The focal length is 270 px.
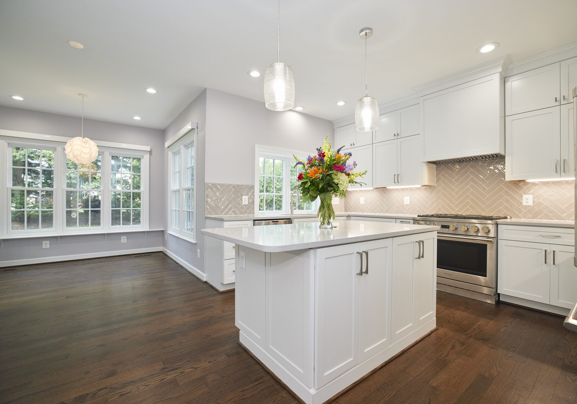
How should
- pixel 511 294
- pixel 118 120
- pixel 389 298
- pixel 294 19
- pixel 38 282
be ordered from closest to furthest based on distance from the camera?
pixel 389 298, pixel 294 19, pixel 511 294, pixel 38 282, pixel 118 120

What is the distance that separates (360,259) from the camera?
1636 millimetres

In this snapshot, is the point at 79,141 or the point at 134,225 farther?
the point at 134,225

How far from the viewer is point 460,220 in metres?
3.11

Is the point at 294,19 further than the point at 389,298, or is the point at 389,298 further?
the point at 294,19

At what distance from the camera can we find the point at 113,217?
5.37m

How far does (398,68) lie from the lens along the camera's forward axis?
3.11 metres

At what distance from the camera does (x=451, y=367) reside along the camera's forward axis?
1.78 meters

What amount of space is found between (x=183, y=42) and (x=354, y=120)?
10.4ft

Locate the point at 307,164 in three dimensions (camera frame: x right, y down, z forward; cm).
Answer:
(14, -29, 204)

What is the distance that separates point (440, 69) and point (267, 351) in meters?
3.49

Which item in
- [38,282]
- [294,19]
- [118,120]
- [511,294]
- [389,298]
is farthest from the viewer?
[118,120]

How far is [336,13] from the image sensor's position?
7.23 feet

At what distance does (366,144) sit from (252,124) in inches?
77.6

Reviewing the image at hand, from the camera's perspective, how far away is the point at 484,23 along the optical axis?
7.62 feet

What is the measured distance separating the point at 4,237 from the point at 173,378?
4.81m

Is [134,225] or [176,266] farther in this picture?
[134,225]

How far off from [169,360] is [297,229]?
130 cm

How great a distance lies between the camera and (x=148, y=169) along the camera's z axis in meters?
5.64

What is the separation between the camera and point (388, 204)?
4559 mm

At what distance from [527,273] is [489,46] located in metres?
2.32

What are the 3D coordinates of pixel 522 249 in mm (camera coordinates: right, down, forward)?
(2408, 489, 2729)

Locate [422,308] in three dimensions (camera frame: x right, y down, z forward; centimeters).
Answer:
(109, 87, 216)
